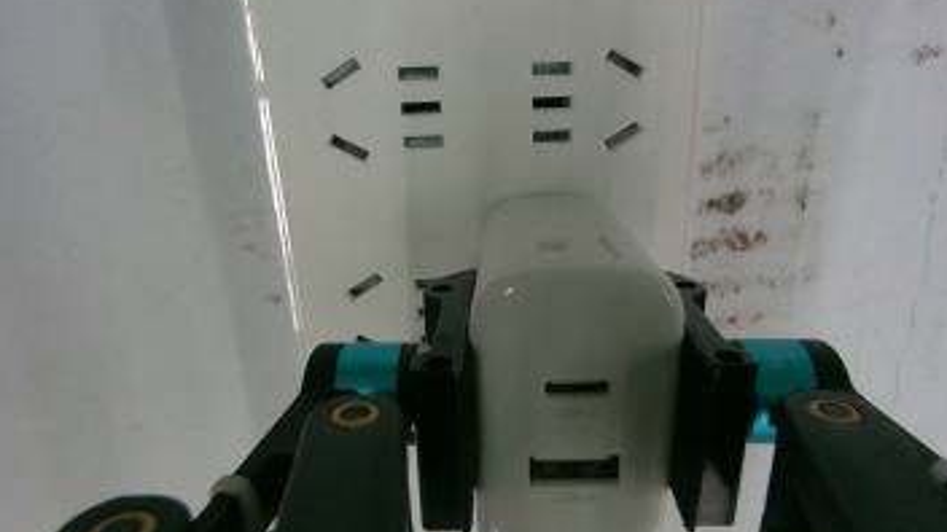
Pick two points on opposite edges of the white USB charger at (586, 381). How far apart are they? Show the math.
True span ≈ 2.8 cm
Endpoints: (480, 381), (676, 381)
Span in the image = 676 − 480 = 196 px
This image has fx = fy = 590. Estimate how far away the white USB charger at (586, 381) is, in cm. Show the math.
Distance = focal length × true span ÷ span in the image = 590 × 2.8 ÷ 196 = 8.4 cm
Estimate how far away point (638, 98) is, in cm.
11.5
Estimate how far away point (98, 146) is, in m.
0.135
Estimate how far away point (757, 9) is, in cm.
13.9
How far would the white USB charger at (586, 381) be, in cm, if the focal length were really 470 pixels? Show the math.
Distance = focal length × true span ÷ span in the image = 470 × 2.8 ÷ 196 = 6.7 cm
